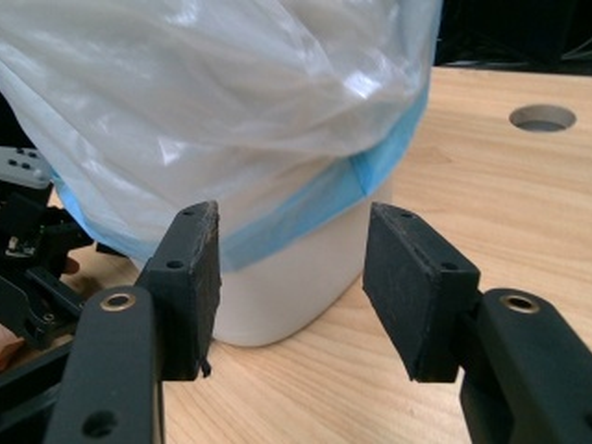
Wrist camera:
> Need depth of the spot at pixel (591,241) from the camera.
It's about 27.0 centimetres away.
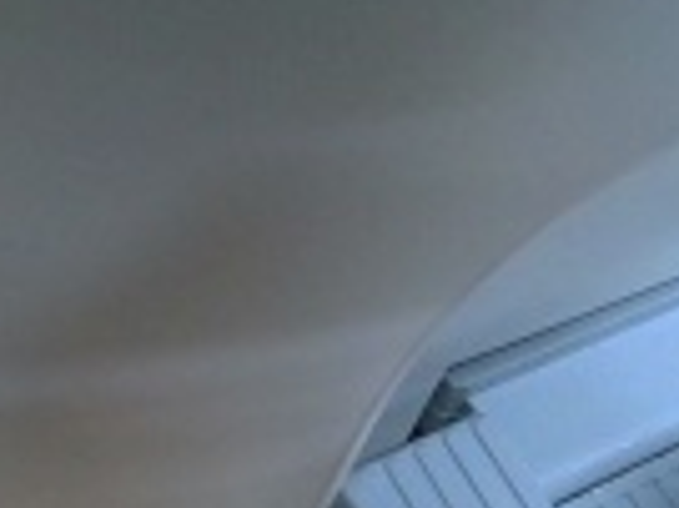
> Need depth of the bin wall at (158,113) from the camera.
It's about 5.1 centimetres away.
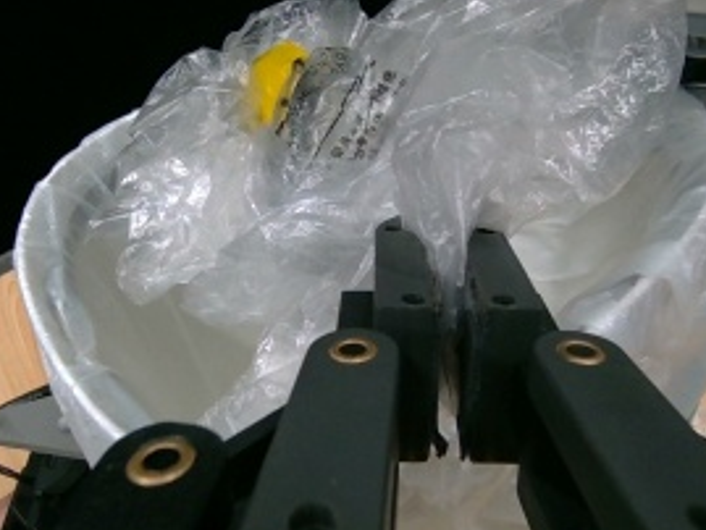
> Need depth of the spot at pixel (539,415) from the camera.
It's about 7.2 centimetres away.
